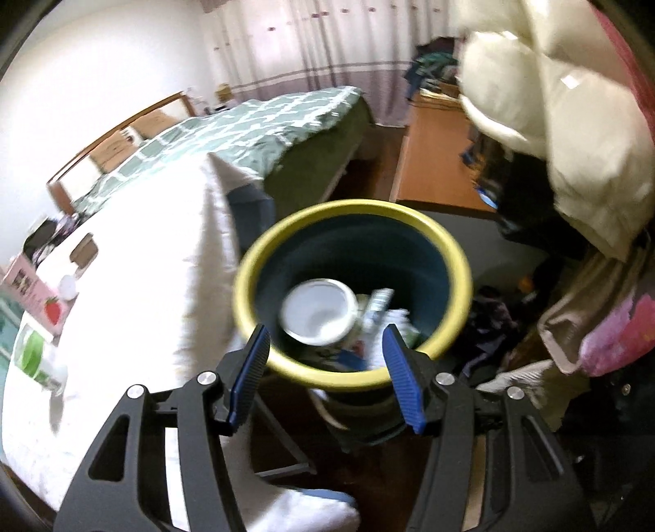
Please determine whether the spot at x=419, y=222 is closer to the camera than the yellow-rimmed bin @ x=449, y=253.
no
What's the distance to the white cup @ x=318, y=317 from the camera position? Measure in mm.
Close to 316mm.
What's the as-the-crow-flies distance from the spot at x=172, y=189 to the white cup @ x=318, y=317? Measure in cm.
It's about 31.5cm.
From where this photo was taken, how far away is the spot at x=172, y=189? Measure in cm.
Roughly 35.2cm.
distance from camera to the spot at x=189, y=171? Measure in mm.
The camera is 368mm from the spot at x=189, y=171.
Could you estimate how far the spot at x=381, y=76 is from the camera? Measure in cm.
Maybe 207.6cm.
